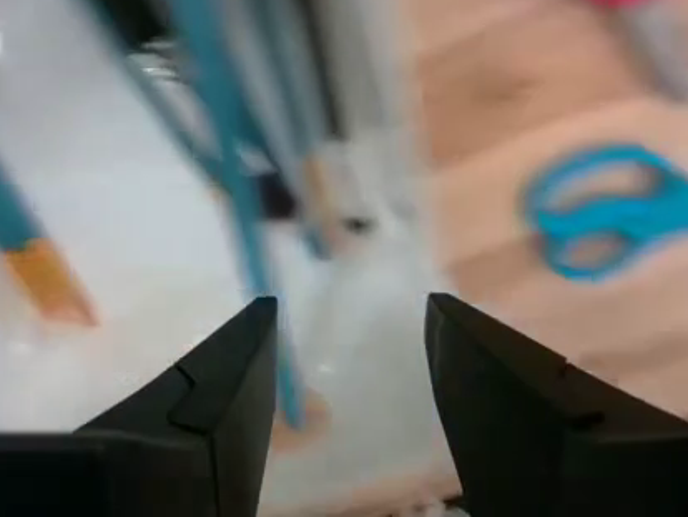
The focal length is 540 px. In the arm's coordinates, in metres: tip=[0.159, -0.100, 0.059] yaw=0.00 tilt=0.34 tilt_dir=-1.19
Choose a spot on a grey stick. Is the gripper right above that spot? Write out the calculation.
Grey stick: at (333, 75)
Where the gripper would land: (306, 139)
Error right in the picture ≈ 0.008 m
Error up in the picture ≈ 0.020 m
Picture right, in the arm's axes = (cos(yaw), sin(yaw)) = (cos(0.00), sin(0.00)) = (1.000, 0.000)
Picture up, in the arm's axes = (-sin(yaw), cos(yaw)) = (0.000, 1.000)
Move = error right × picture right + error up × picture up = 0.008 × (1.000, 0.000) + 0.020 × (0.000, 1.000) = (0.008, 0.020) m
New position = tip + move = (0.159, -0.100) + (0.008, 0.020) = (0.167, -0.080) m
Distance to move = √(0.008² + 0.020²) = 0.022 m
Lined up (within 0.02 m)? 0.022 ≥ 0.02, so no
